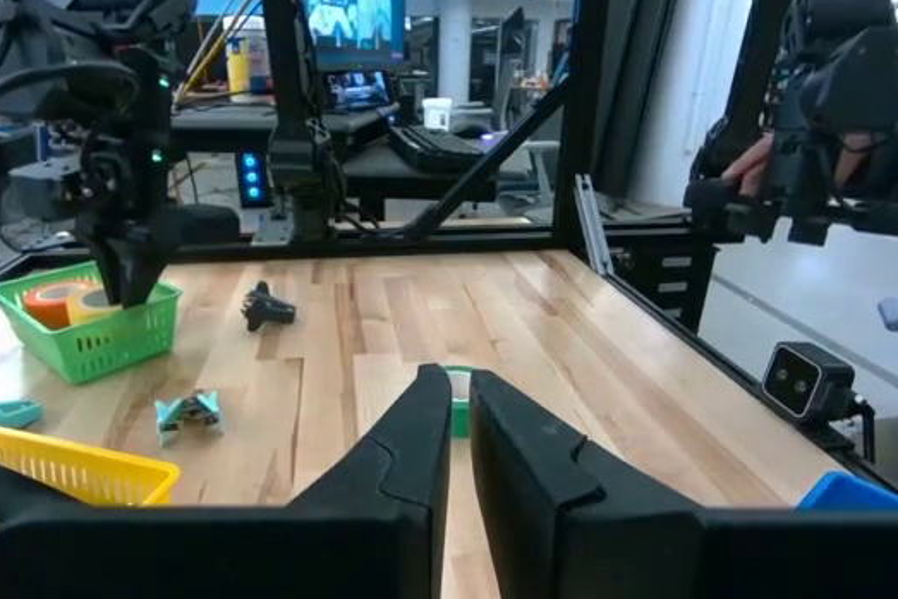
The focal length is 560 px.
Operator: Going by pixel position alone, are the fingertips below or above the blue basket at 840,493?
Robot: above
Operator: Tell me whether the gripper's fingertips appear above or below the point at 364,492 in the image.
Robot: above
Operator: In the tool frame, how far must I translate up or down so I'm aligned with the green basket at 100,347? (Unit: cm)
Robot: down by 13.8
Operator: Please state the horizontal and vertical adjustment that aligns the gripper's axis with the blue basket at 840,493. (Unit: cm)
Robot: right by 18.6, down by 11.4
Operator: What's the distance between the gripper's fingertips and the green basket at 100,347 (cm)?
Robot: 43.0
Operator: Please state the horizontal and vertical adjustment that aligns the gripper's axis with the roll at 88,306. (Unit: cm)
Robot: left by 27.5, down by 10.8
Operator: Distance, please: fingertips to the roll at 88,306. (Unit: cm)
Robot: 44.1
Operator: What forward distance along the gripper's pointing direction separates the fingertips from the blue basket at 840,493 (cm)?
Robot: 10.9
